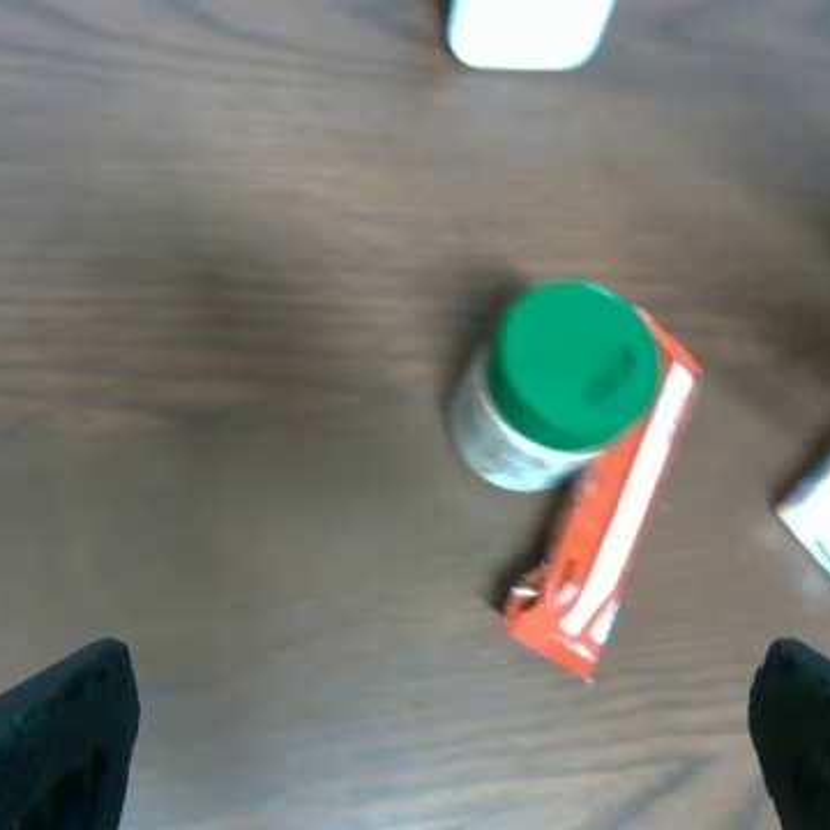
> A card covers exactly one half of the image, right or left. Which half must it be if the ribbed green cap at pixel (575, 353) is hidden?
Right.
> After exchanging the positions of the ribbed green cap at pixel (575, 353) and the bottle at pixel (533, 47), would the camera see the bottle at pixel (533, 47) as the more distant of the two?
No.
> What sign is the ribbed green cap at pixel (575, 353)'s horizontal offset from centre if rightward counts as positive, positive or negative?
Positive.
